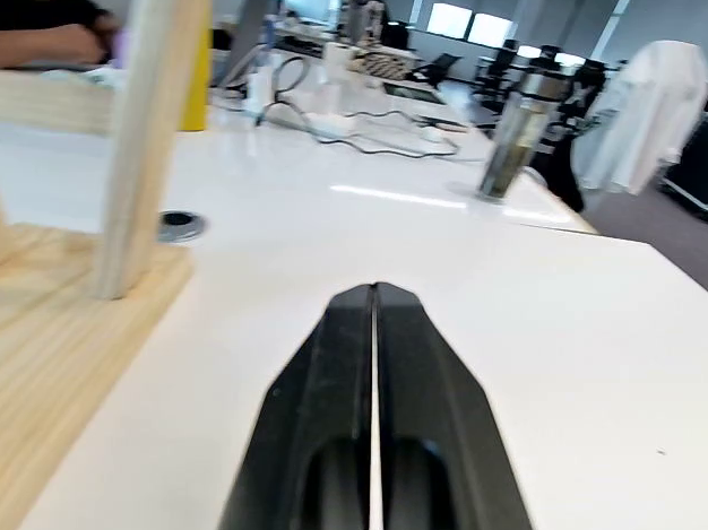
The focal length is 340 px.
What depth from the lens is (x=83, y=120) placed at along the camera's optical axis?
196 mm

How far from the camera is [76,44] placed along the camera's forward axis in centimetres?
78.6

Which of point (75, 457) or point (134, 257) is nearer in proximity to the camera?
point (75, 457)

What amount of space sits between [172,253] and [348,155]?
0.44 m

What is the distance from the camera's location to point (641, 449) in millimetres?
221

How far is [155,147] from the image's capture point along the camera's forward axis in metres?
0.19

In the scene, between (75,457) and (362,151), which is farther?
(362,151)

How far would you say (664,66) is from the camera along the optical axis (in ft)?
4.26

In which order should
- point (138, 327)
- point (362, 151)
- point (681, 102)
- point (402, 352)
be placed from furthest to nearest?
point (681, 102)
point (362, 151)
point (138, 327)
point (402, 352)

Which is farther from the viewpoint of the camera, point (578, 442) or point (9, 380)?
point (578, 442)

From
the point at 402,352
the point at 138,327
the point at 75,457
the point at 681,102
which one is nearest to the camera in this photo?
the point at 402,352

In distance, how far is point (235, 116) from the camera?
2.352ft

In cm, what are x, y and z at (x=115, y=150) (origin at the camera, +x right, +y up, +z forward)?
(-11.7, 5.6, 17.5)

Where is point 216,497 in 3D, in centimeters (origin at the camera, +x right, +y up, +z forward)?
(-6.3, -10.7, 15.4)

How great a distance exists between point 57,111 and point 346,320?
220mm

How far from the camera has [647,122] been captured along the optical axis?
133.0cm

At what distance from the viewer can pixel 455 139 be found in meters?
0.89

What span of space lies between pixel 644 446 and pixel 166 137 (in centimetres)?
36.0

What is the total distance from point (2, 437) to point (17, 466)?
16 mm

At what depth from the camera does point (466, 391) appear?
0.200 feet

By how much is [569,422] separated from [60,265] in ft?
1.20

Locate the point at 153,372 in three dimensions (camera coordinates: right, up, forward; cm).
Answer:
(-11.8, -6.4, 20.3)

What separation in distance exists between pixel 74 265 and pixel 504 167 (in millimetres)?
547
